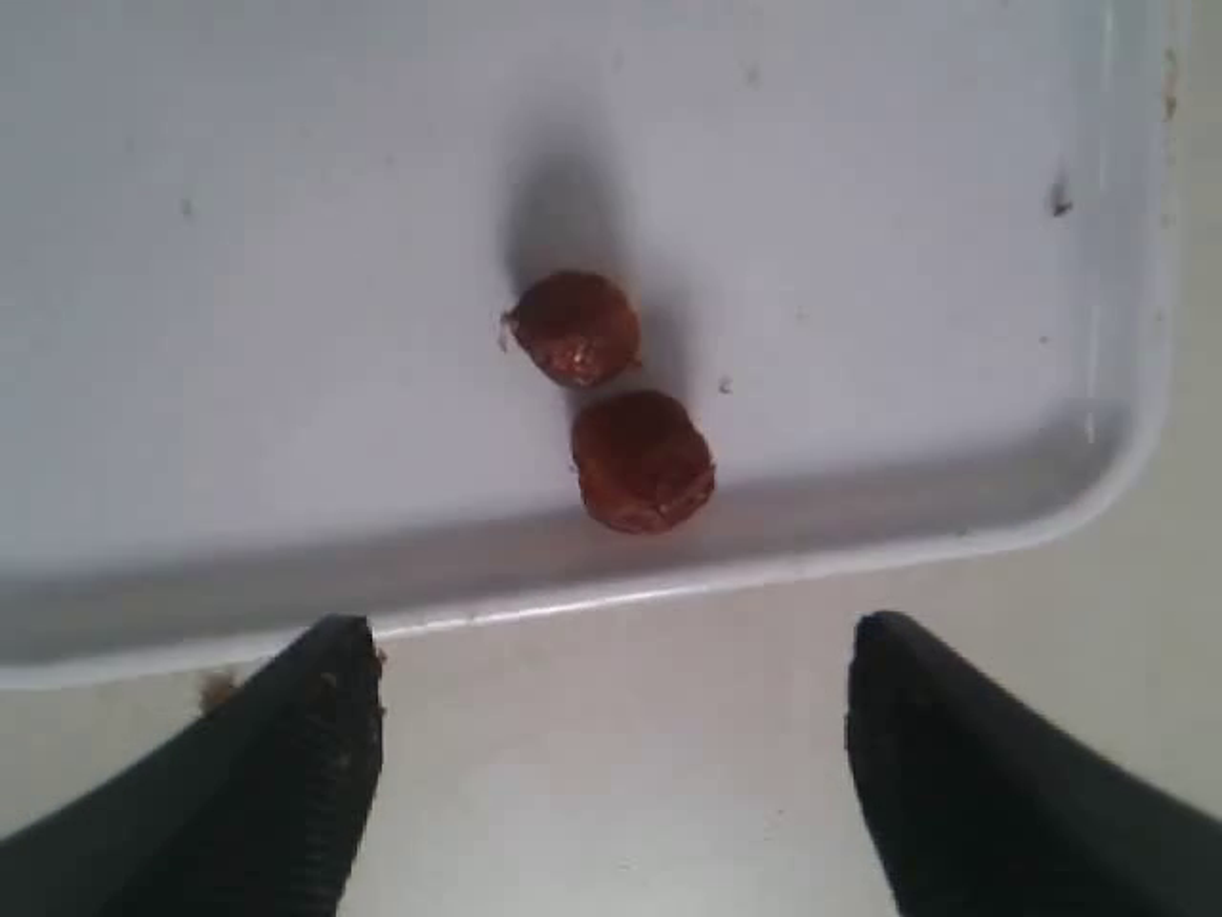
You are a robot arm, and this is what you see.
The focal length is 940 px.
(1) Does the wrinkled reddish-brown date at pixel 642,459 measure more than 2 inches in width?
A. No
B. Yes
Solution: A
(2) hey, in this photo is the tray at pixel 884,220 on the left or right side of the wrinkled reddish-brown date?
A. left
B. right
Solution: B
(3) Using the wrinkled reddish-brown date as the origin, is the tray at pixel 884,220 up or down along the image's vertical axis?
A. down
B. up
Solution: B
